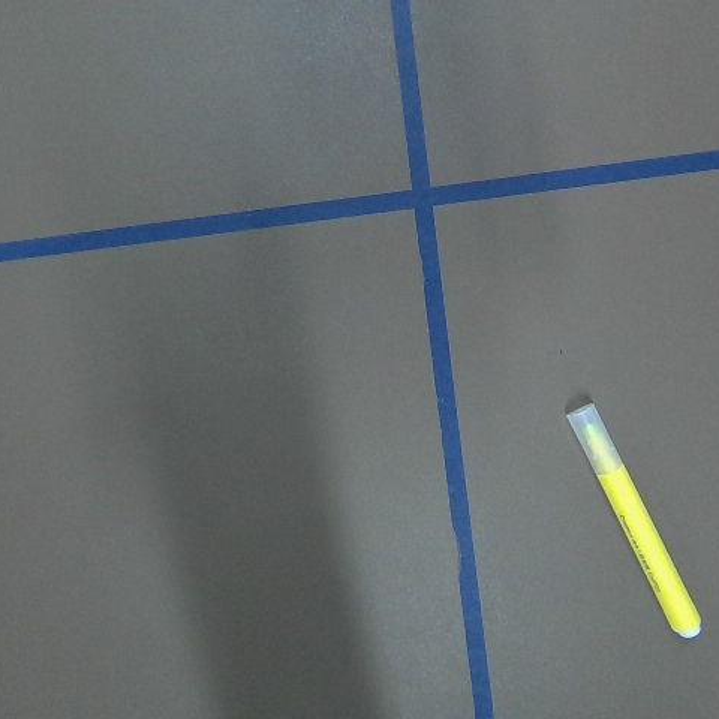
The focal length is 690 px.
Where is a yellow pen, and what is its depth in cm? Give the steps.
Location: (637, 523)
Edges: (578, 404), (693, 638)
Size in pixels = sqrt((693 - 578)**2 + (638 - 404)**2) = 261 px
True size ~ 13.7 cm
Depth = focal length * true size / size in pixels = 690 * 13.7 / 261 = 36.2 cm
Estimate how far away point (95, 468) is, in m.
0.380
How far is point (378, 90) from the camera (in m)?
0.371
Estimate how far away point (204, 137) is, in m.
0.374
